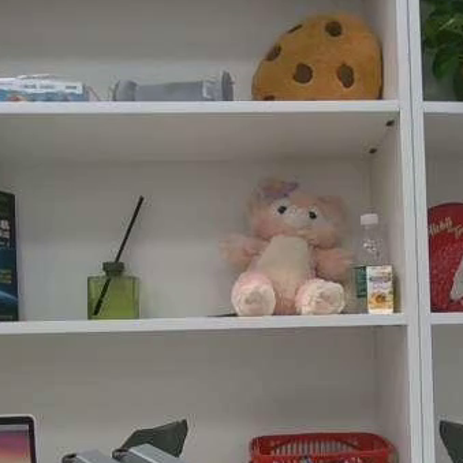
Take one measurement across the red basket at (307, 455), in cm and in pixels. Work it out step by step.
Actual size ≈ 23.3 cm
Opposite edges: (250, 455), (394, 455)
Apparent size = 394 - 250 = 144 px
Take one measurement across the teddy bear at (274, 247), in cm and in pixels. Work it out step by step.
Actual size ≈ 21.1 cm
Opposite edges: (223, 248), (339, 246)
Apparent size = √((339 - 223)² + (248 - 246)²) = 116 px
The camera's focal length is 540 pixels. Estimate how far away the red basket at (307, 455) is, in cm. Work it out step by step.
Distance from the camera = focal length · actual size / apparent size = 540 · 23.3 / 144 = 87.4 cm
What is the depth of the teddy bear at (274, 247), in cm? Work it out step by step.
Distance from the camera = focal length · actual size / apparent size = 540 · 21.1 / 116 = 98.2 cm
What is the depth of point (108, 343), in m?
0.997
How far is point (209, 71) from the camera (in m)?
1.017
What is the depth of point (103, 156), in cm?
97.6
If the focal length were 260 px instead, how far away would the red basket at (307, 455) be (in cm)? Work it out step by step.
Distance from the camera = focal length · actual size / apparent size = 260 · 23.3 / 144 = 42.1 cm
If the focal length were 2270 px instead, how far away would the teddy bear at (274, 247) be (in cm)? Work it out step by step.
Distance from the camera = focal length · actual size / apparent size = 2270 · 21.1 / 116 = 412.9 cm
